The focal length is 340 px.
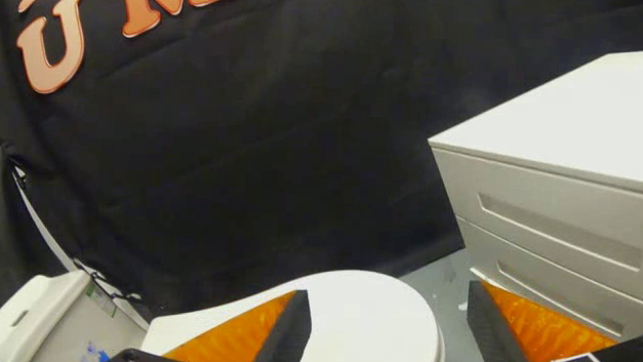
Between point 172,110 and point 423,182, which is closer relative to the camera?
point 172,110

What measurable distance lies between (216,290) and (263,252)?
11.60 inches

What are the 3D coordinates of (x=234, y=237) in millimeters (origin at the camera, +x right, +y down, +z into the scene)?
(-305, 222, 1124)

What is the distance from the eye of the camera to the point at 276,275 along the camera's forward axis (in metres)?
1.206

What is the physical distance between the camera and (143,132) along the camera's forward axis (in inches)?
36.88

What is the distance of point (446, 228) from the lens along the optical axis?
119.0cm

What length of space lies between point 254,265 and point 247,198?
30.4 cm

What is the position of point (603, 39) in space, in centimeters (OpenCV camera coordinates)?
(83.4, -49.2, 66.1)

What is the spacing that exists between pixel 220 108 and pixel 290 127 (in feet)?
0.731

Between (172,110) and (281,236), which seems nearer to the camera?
(172,110)

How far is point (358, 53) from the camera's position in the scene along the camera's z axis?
0.942m

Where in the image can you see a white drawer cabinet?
[602,228]

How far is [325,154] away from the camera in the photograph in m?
1.042

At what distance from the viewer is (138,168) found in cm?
98.3

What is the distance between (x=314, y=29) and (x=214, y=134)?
1.531 feet

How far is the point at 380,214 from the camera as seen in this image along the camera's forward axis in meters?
1.144

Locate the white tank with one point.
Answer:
(33,325)

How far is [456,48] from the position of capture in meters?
0.944
